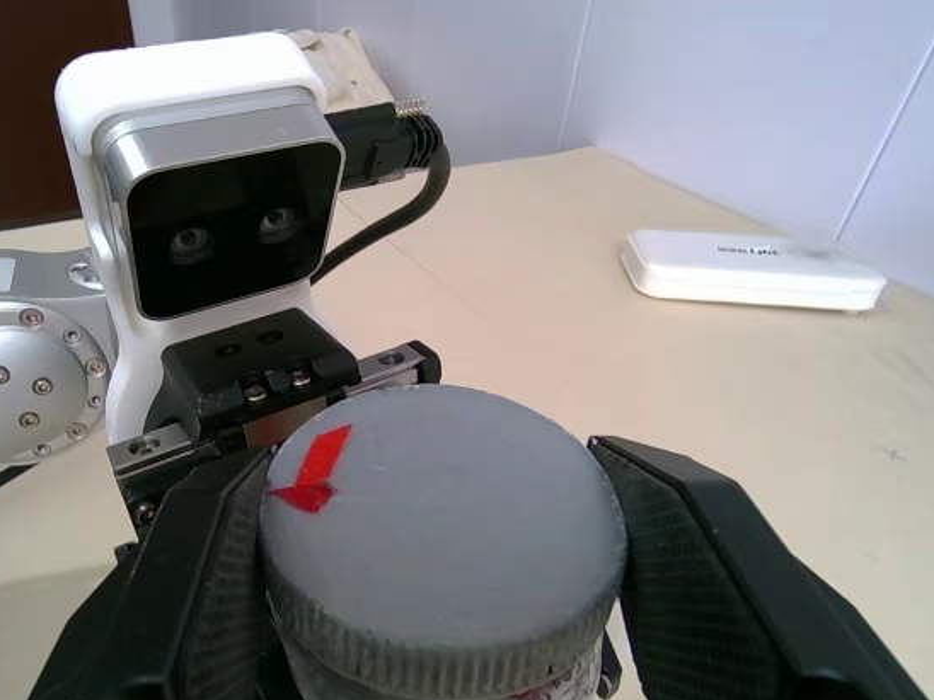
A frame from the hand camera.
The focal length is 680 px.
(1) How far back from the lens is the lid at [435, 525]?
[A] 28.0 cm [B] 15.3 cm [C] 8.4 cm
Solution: [C] 8.4 cm
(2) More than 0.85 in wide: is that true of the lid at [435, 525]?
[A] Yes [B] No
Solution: [A] Yes
